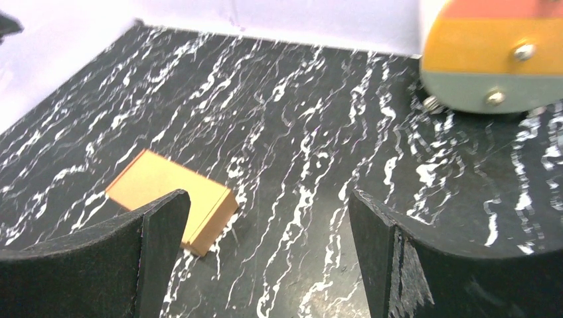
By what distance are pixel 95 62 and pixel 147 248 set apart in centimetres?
86.1

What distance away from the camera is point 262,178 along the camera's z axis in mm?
472

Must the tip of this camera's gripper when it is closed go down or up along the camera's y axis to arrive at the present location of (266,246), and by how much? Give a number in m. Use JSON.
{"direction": "down", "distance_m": 0.101}

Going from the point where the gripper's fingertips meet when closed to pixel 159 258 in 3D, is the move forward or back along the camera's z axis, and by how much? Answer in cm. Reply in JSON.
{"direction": "back", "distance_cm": 3.8}

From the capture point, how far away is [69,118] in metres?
0.641

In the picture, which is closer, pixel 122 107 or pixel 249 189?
pixel 249 189

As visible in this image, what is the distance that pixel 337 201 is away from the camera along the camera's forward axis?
429mm

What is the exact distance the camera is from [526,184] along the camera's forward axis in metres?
0.403

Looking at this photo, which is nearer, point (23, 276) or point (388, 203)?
point (23, 276)

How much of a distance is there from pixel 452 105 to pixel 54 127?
79.8 centimetres

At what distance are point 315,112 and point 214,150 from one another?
0.657 ft

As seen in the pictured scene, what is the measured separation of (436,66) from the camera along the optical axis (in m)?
0.419

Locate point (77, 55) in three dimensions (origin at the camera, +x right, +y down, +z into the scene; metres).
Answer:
(-0.558, -0.291, 0.775)

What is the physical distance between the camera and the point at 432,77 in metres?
0.435

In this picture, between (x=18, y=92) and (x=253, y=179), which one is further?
(x=18, y=92)

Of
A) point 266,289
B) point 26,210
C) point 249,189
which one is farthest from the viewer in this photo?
point 26,210

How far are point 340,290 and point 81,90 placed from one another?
0.743m

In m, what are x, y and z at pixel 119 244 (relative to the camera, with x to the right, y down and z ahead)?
(-0.048, 0.024, 0.084)

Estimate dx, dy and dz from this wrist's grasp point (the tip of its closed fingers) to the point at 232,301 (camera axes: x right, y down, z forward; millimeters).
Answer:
(-56, 161, 218)

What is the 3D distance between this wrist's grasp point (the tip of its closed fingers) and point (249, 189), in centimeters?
31.9

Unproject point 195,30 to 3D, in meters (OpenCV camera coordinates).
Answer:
(-0.241, -0.368, 0.796)

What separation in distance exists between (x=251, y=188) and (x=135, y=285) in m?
0.370

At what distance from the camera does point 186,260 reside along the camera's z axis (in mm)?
407

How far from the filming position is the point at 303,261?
38.3cm

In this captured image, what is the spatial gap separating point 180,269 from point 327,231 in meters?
0.213

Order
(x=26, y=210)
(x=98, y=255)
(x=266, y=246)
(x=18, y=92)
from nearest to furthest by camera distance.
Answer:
(x=98, y=255), (x=266, y=246), (x=26, y=210), (x=18, y=92)

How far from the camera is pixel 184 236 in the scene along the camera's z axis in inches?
14.73
